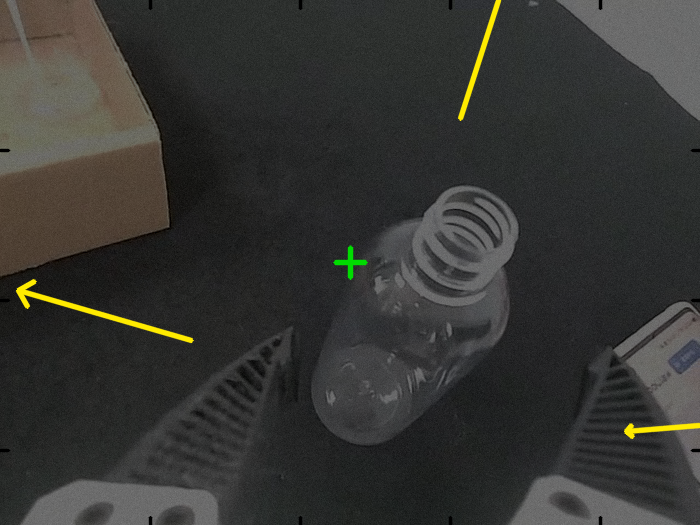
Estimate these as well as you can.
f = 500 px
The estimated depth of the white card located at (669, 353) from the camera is 23.1 centimetres.
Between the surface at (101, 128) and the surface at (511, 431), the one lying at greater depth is the surface at (101, 128).
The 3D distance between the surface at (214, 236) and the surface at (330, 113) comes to 10.0 centimetres.
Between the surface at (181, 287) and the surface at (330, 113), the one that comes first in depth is the surface at (181, 287).
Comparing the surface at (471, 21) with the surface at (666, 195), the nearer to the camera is the surface at (666, 195).
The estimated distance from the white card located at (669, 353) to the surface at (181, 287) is 22.2 centimetres.
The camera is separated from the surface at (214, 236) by 21.8 centimetres.
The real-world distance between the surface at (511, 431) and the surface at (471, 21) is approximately 26.9 centimetres.
